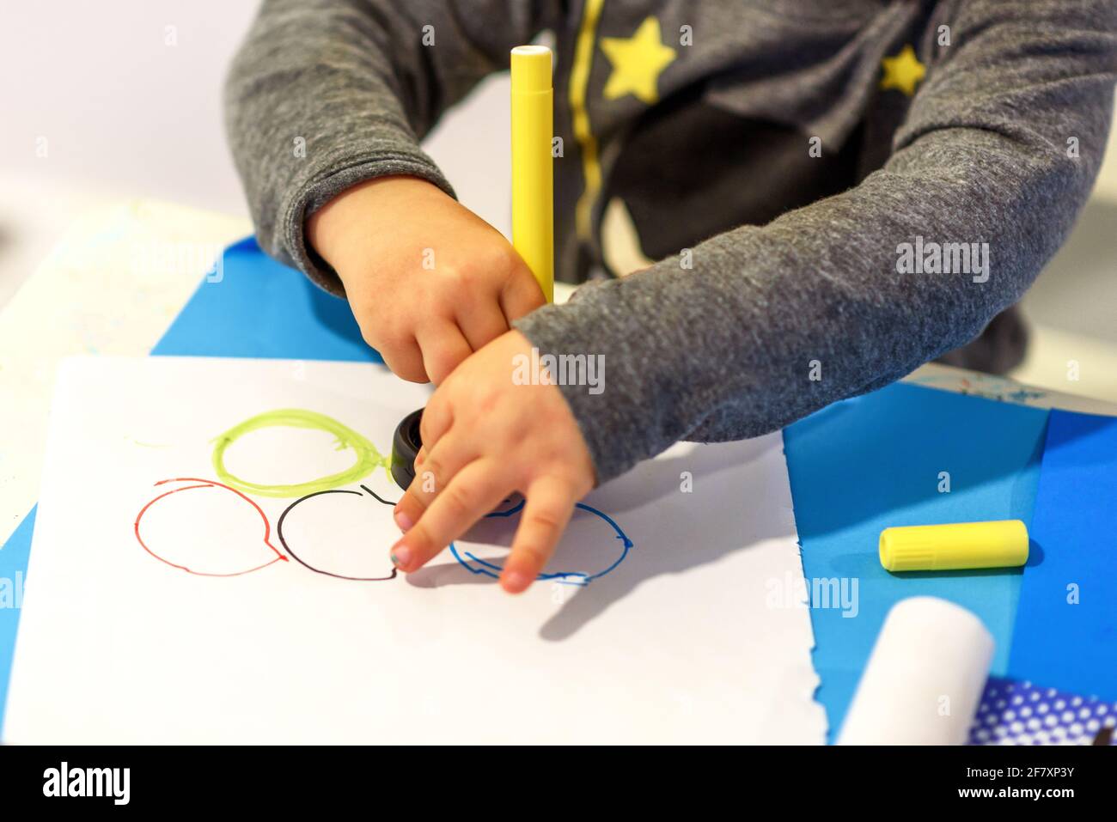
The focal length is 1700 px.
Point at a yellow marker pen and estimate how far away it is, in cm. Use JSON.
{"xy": [532, 162], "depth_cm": 62.7}
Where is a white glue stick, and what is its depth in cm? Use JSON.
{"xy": [920, 677], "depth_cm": 55.8}
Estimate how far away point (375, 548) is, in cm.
62.8
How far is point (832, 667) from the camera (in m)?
0.590
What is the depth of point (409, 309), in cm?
65.8
